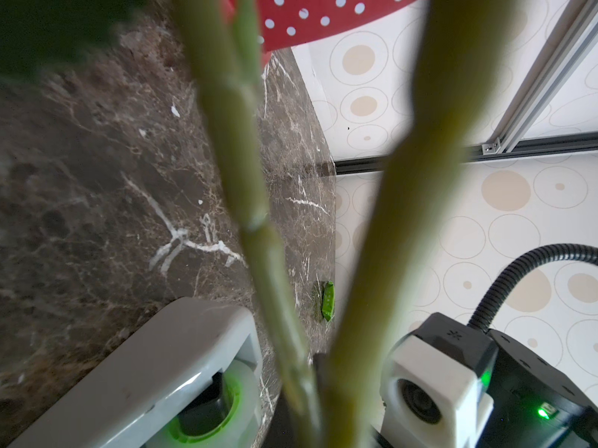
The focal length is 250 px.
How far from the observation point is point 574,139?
0.584m

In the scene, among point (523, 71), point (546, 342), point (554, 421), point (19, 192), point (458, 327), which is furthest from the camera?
point (546, 342)

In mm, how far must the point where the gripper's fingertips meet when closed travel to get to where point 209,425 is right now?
49

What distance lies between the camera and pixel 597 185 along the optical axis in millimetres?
566

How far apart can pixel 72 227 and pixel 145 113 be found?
0.071m

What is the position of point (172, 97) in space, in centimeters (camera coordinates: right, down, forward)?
(-8.1, -7.6, 16.3)

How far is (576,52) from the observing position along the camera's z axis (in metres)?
0.367

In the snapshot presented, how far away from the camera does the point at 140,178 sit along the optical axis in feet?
0.461

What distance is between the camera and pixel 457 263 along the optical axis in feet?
2.024

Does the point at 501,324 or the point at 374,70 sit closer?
the point at 374,70

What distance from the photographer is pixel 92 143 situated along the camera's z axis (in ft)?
0.389

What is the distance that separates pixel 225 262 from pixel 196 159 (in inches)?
3.09

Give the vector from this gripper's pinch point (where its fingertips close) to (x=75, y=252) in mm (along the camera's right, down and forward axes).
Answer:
(-99, -39, 15)

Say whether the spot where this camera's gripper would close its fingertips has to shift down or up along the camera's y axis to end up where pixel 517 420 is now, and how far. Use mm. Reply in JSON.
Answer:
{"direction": "down", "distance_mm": 59}

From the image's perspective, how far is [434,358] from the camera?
103 millimetres

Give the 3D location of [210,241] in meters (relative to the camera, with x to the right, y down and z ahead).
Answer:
(-0.067, 0.012, 0.194)

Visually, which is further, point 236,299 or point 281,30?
point 236,299

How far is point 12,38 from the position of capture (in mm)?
95

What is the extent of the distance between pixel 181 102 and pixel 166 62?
22mm

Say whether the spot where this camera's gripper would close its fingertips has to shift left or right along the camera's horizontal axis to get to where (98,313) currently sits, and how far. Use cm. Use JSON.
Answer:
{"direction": "left", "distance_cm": 9.5}

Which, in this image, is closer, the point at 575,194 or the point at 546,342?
the point at 546,342

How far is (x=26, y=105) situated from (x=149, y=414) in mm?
115

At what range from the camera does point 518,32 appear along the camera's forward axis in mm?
379

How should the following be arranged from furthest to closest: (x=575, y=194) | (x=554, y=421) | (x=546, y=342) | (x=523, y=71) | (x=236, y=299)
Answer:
(x=575, y=194) → (x=546, y=342) → (x=523, y=71) → (x=236, y=299) → (x=554, y=421)

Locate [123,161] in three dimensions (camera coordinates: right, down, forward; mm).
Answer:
(-90, -30, 131)

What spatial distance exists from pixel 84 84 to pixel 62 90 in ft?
0.035

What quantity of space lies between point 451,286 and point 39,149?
717 millimetres
